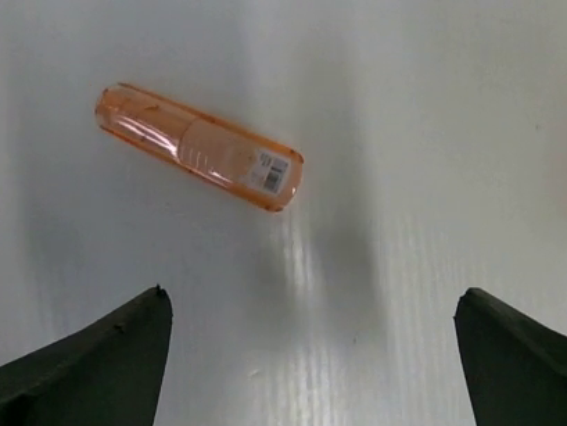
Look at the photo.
> Between point (22, 50) and point (376, 108), how far is it?
a. 14.6 cm
b. 3.3 cm
c. 30.9 cm
d. 6.9 cm
a. 14.6 cm
> Taking depth into account, what's the distance between point (408, 293) and point (498, 93)?
a. 9.8 cm
b. 4.7 cm
c. 2.3 cm
d. 1.1 cm
a. 9.8 cm
> Please tell me the depth of point (284, 171) as seen from the camera.
a. 22.0 cm
b. 11.7 cm
a. 22.0 cm
> Q: distance between point (13, 317) and point (284, 171)?
a. 20.3 cm
b. 12.3 cm
b. 12.3 cm
> What's the distance to point (13, 317) from the camera position?
a. 22.3 cm
b. 44.6 cm
a. 22.3 cm
> How far does the camera sit from point (498, 93)?
a. 24.0 cm
b. 10.4 cm
c. 15.8 cm
d. 6.8 cm
a. 24.0 cm
